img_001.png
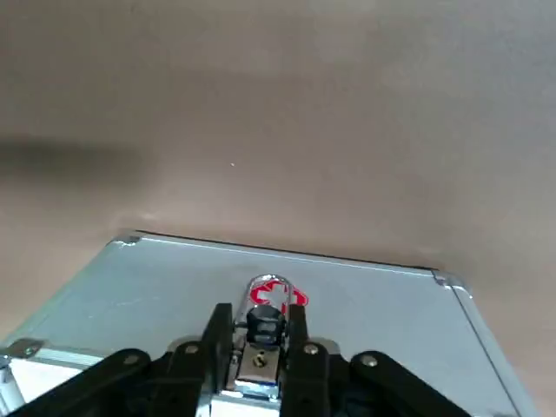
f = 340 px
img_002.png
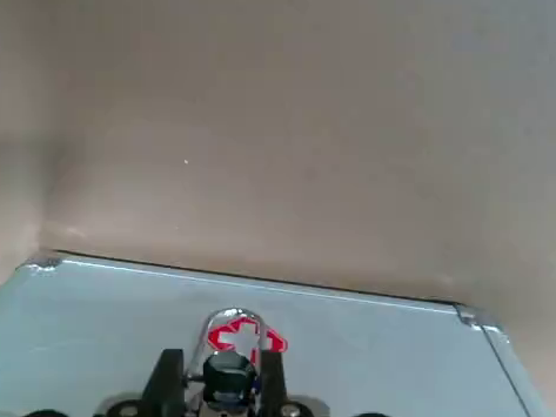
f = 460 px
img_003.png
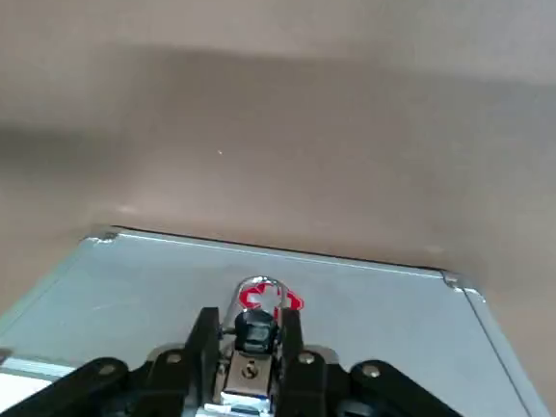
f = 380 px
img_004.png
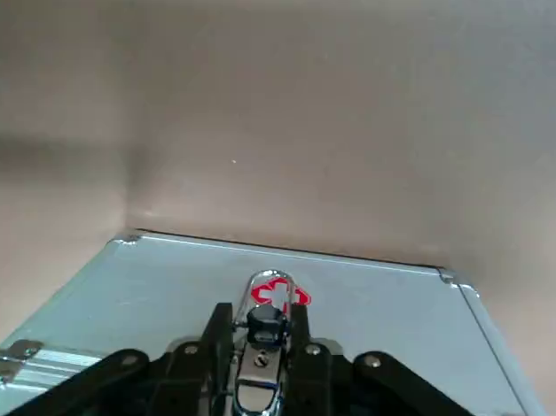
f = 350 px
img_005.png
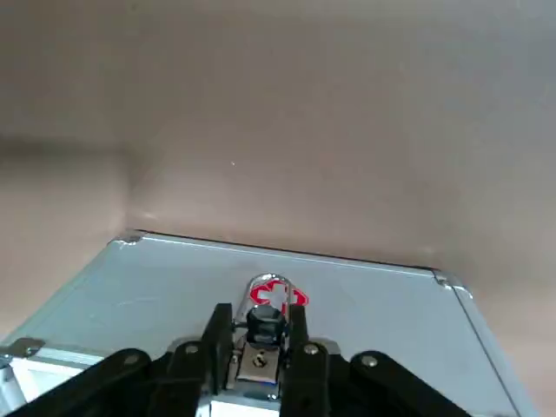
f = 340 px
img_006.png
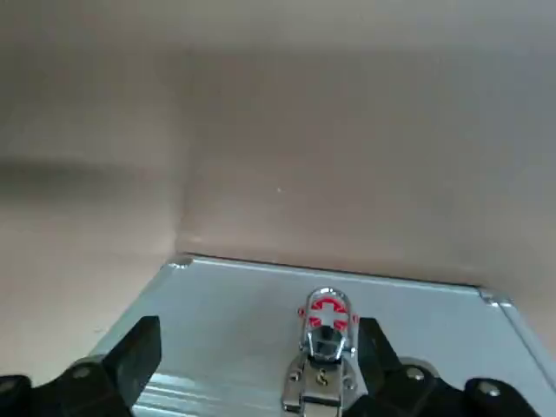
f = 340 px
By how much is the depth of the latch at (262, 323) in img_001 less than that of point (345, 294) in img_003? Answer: 6.4cm
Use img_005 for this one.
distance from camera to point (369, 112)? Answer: 19.8cm
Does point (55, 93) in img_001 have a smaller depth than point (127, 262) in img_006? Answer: yes
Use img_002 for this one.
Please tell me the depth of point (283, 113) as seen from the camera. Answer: 20.9cm
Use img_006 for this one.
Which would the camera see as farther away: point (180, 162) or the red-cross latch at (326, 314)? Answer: point (180, 162)
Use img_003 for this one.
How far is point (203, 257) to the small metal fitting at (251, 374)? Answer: 10.2cm
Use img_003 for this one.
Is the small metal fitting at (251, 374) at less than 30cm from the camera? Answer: yes
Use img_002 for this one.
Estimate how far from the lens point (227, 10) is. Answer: 19.3cm
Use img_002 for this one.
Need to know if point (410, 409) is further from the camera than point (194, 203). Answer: no
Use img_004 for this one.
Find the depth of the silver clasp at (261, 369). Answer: 13.3cm
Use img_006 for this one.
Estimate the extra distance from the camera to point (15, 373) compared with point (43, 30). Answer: 16.1cm
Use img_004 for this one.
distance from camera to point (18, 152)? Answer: 24.1cm
